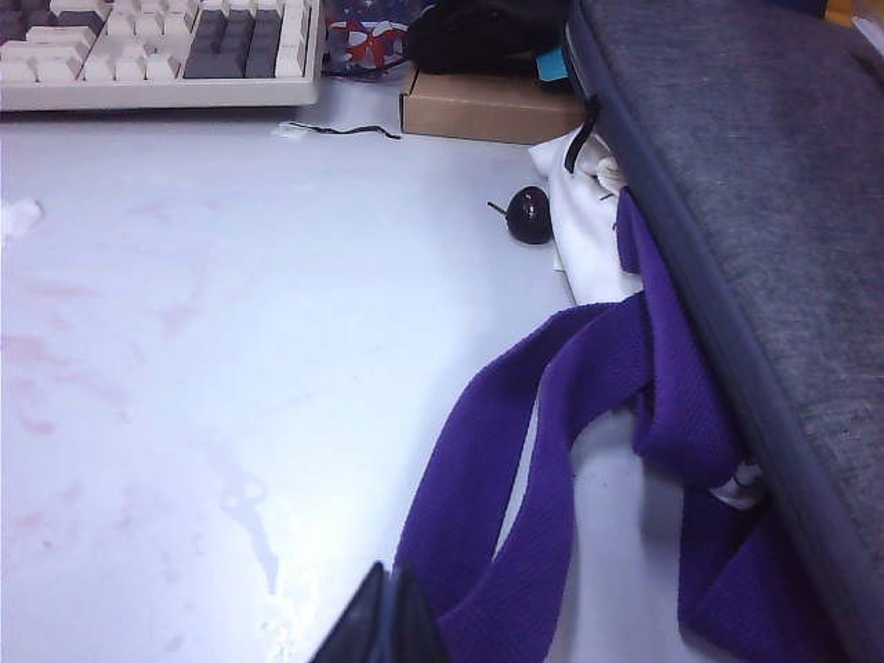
<question>Is the purple strap near (600, 358) leftwards compared to the claw? Answer yes or no.</question>
<answer>no</answer>
<question>Going 100 millimeters along the direction the fingers point: short of the purple strap near (600, 358) still? Answer yes or no.</question>
<answer>yes</answer>
